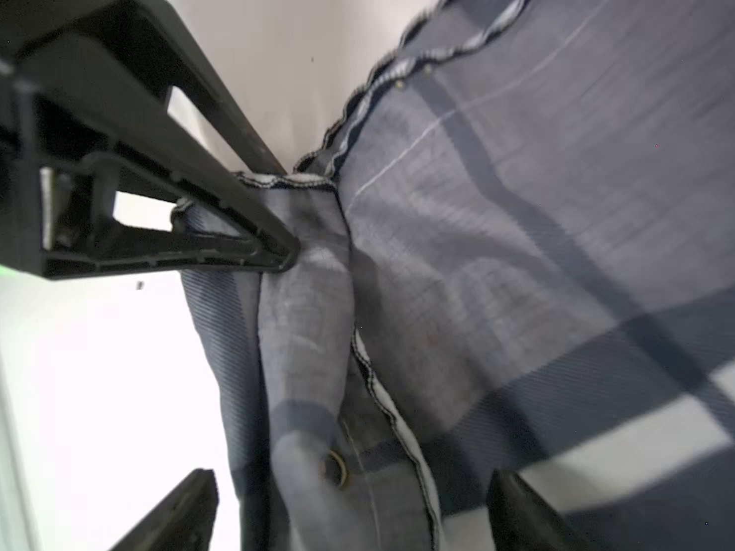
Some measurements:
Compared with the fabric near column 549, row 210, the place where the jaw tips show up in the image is lower.
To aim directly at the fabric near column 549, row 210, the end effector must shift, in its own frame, up.
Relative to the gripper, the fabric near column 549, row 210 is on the right.
